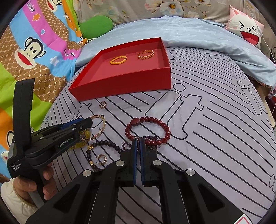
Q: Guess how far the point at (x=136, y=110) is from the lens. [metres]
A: 0.194
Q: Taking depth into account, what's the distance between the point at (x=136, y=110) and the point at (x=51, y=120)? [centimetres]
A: 28.1
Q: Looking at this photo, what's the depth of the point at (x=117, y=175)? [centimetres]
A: 6.7
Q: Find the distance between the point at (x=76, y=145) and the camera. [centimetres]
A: 17.8
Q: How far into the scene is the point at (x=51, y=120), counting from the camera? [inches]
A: 10.1
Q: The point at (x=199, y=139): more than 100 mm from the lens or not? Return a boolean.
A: true
